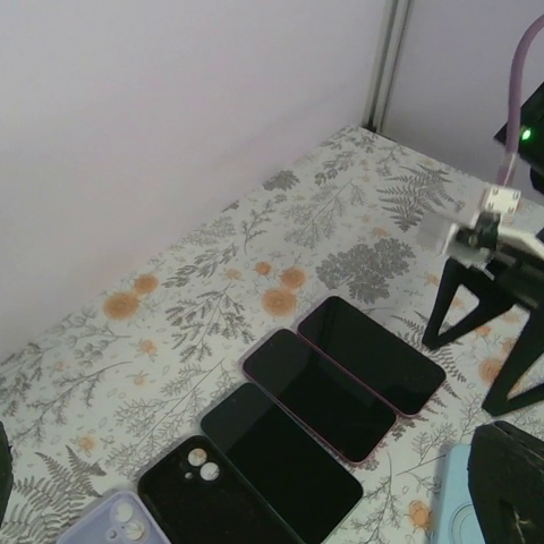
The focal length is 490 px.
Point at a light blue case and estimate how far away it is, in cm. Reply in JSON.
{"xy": [117, 521], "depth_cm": 40.7}
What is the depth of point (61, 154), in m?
0.440
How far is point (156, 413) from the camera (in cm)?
47.4
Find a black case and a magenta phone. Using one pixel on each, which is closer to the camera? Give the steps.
Black case: at (213, 512), depth: about 40.6 cm
Magenta phone: at (311, 385), depth: about 47.9 cm
Compare the depths: 40.6 < 47.9
Closer: black case
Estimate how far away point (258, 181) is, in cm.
70.6
